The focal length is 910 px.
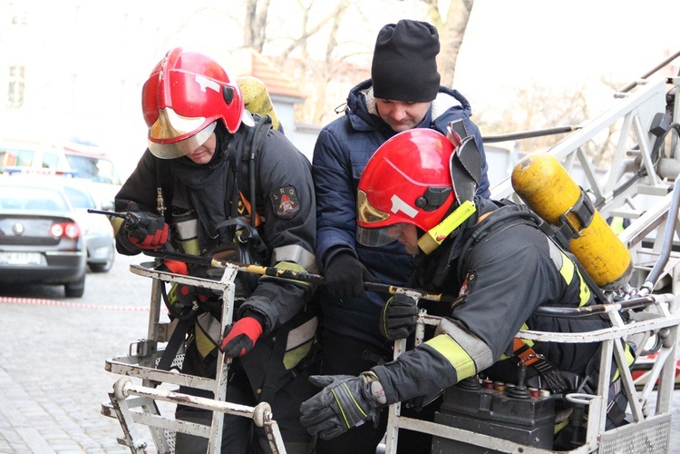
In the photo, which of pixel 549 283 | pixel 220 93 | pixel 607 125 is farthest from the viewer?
pixel 607 125

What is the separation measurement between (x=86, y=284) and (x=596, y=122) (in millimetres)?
10344

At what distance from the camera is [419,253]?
330 centimetres

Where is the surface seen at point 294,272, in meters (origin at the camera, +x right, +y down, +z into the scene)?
(-0.17, 0.17, 3.47)

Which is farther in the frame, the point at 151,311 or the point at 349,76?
the point at 349,76

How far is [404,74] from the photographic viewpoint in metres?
3.54

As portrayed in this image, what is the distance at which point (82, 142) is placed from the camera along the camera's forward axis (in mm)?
29812

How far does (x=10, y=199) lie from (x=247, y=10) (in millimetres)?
16639

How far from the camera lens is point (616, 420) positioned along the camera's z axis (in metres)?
3.55

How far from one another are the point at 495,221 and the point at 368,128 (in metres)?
0.86

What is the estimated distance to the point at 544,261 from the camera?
3059mm

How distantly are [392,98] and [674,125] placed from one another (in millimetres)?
3355

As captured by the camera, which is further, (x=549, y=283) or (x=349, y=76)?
(x=349, y=76)

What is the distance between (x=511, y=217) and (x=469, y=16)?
11.8 meters

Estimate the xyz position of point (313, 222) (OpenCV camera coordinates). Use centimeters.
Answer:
(-11, -2, 368)

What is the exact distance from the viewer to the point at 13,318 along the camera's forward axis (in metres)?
10.7

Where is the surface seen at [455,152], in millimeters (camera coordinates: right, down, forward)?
(403, -261, 3182)

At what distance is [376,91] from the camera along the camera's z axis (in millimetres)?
3641

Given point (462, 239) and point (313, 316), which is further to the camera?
point (313, 316)

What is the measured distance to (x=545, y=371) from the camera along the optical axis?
3.28 meters

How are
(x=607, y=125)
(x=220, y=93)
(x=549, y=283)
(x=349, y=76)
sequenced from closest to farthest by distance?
(x=549, y=283) < (x=220, y=93) < (x=607, y=125) < (x=349, y=76)

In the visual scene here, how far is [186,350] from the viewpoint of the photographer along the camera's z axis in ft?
13.4

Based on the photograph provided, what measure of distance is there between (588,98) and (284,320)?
24.6 metres
